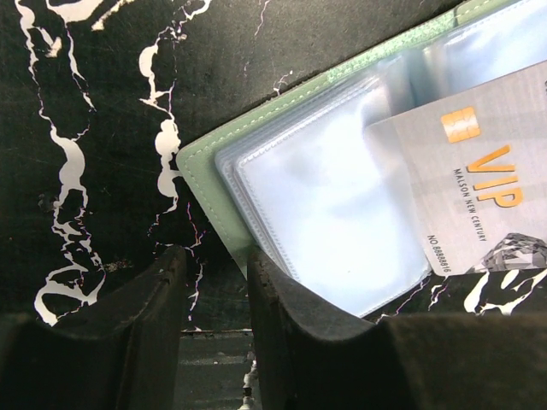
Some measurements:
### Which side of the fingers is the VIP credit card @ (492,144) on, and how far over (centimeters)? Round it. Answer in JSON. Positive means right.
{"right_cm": 9}

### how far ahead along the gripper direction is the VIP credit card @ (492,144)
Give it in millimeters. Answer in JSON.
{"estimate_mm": 7}

